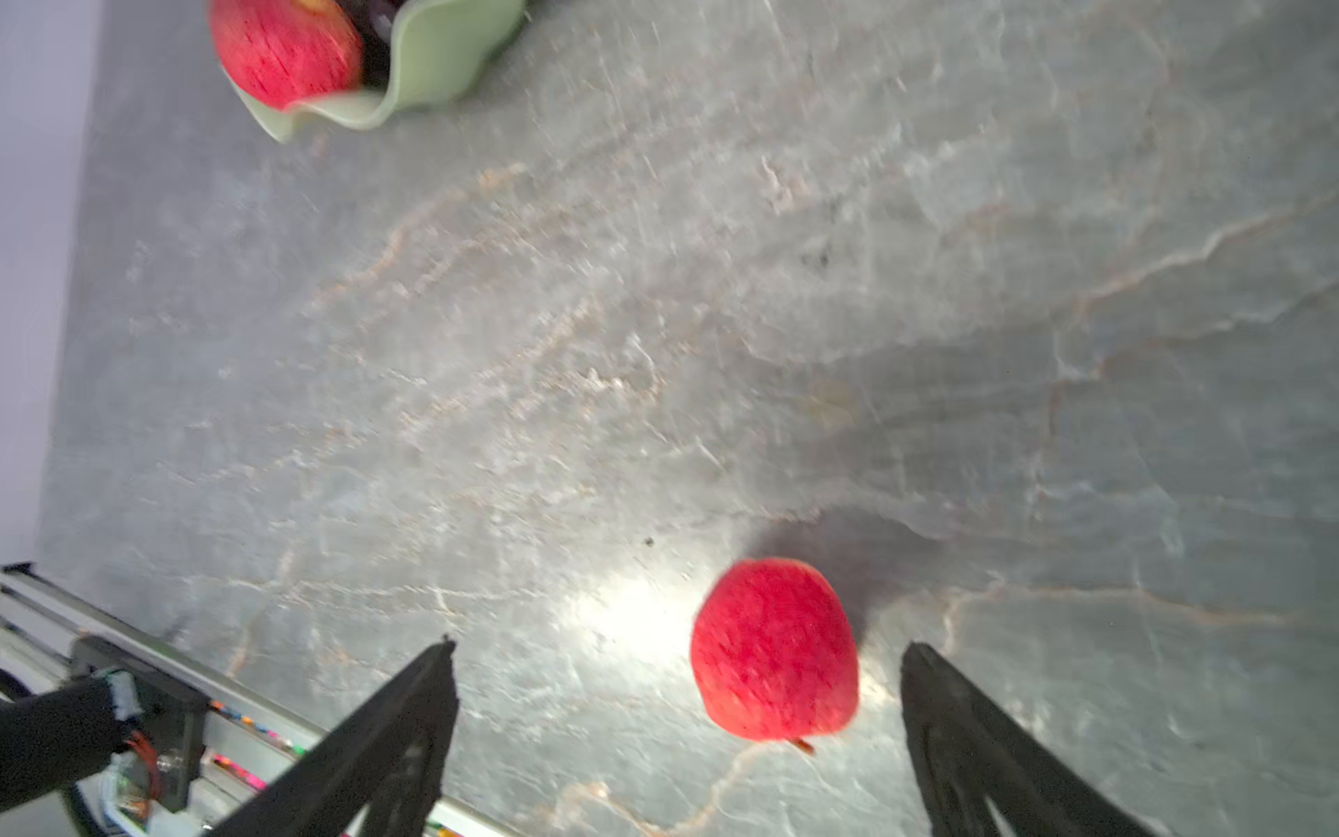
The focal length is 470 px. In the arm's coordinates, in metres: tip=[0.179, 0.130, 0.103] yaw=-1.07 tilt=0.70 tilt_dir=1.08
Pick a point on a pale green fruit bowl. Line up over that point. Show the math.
Pale green fruit bowl: pixel (448, 36)
Where the gripper would land: (738, 603)
Gap right in the picture: about -0.128 m
Gap up in the picture: about 0.212 m
Picture right, in the arm's axes = (cos(yaw), sin(yaw)) = (cos(-1.07), sin(-1.07)) = (0.480, -0.877)
Picture up, in the arm's axes = (-sin(yaw), cos(yaw)) = (0.877, 0.480)
Move = gap right * picture right + gap up * picture up = -0.128 * (0.480, -0.877) + 0.212 * (0.877, 0.480) = (0.124, 0.214) m
Goal = tip + move = (0.179, 0.130) + (0.124, 0.214) = (0.303, 0.344) m
Distance to move = sqrt(0.124^2 + 0.214^2) = 0.247 m
Already lined up (within 0.02 m)? 0.247 >= 0.02, so no
